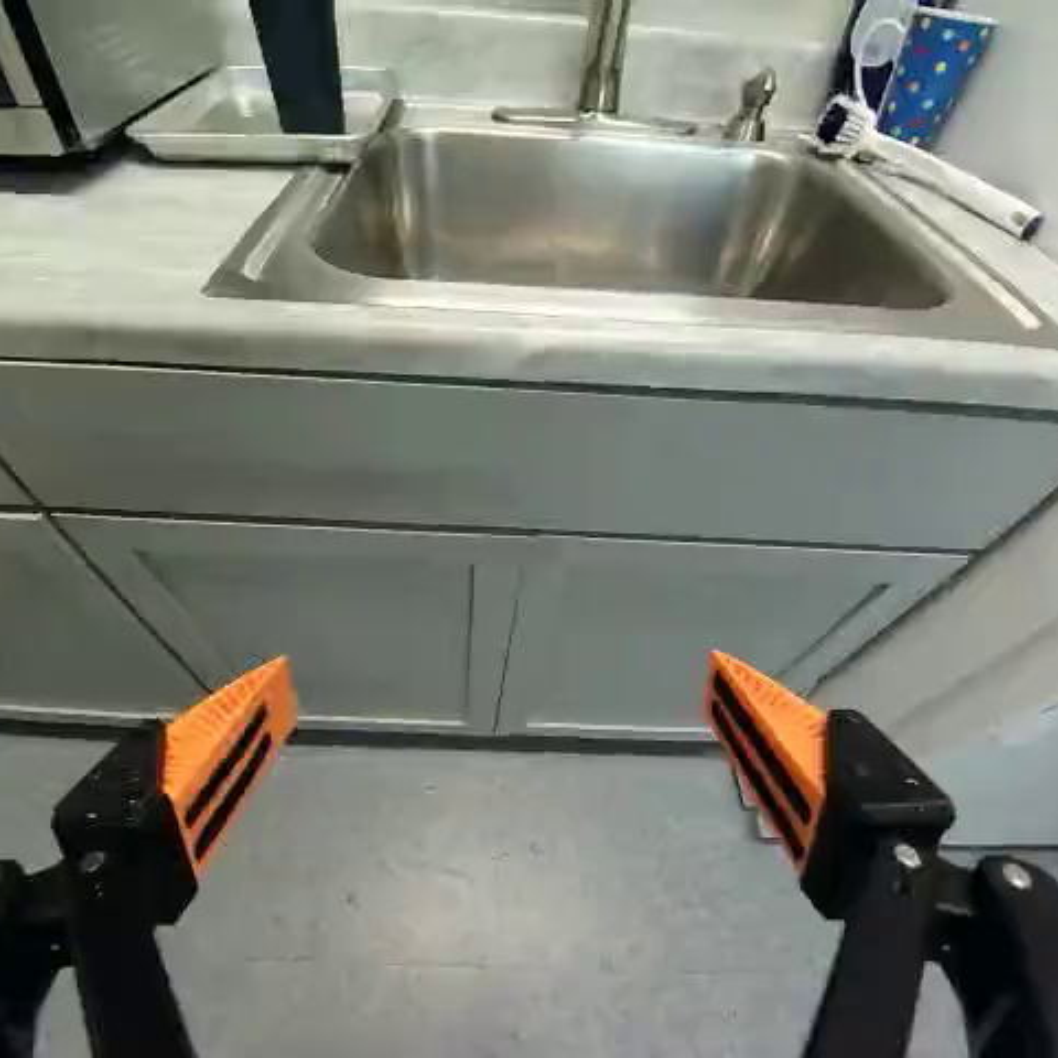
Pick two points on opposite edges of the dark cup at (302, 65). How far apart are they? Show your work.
Actual span ≈ 7.3 cm
Edge pixels: (266, 69), (339, 63)
Apparent span = √((339 − 266)² + (69 − 63)²) = 73 px
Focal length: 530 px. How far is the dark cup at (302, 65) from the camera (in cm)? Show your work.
Distance = focal length × actual span / apparent span = 530 × 7.3 / 73 = 53.0 cm
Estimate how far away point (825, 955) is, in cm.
83.5
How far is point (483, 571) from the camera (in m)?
0.562
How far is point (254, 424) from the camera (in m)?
0.401
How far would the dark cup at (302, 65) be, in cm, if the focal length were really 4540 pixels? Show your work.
Distance = focal length × actual span / apparent span = 4540 × 7.3 / 73 = 454.0 cm
